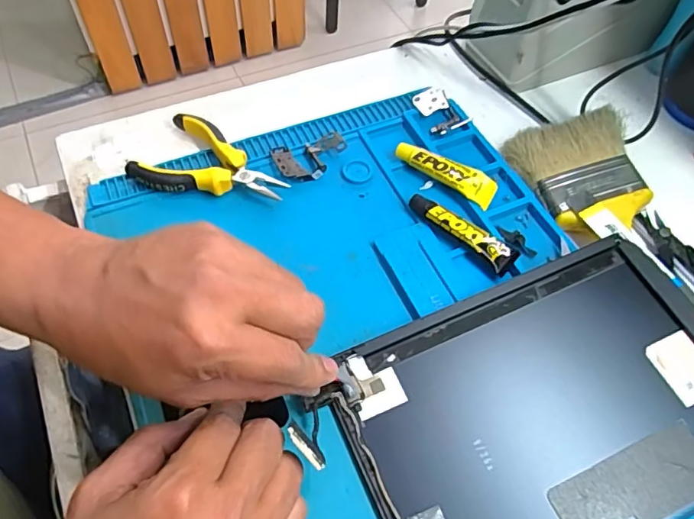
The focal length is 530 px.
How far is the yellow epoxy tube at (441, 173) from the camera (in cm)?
42.1
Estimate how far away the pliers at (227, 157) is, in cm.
41.4
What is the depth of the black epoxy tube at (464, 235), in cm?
39.1
